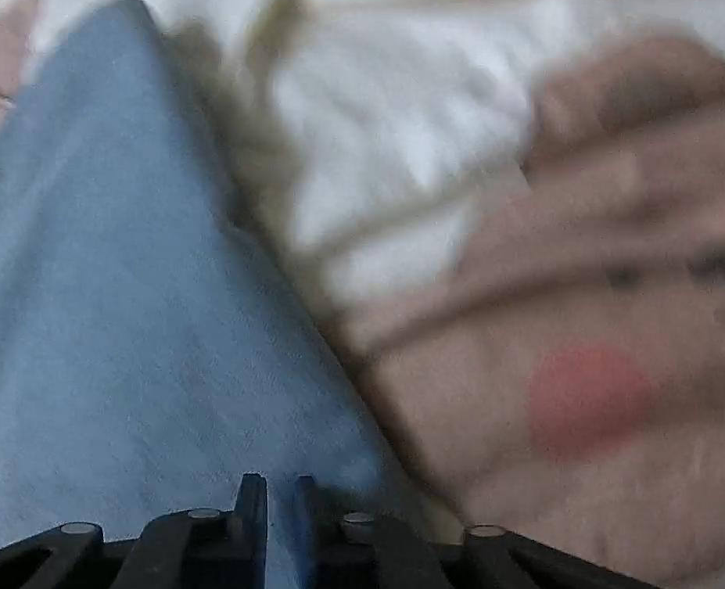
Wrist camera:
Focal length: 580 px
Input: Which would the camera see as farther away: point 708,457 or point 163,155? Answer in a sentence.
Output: When point 708,457 and point 163,155 are compared by camera distance, the farther is point 163,155.
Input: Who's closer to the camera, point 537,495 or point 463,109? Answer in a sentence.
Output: Point 537,495 and point 463,109 differ in depth, and the closer of them is point 537,495.
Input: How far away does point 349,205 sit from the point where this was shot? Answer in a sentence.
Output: The range from the camera to point 349,205 is 187 millimetres.
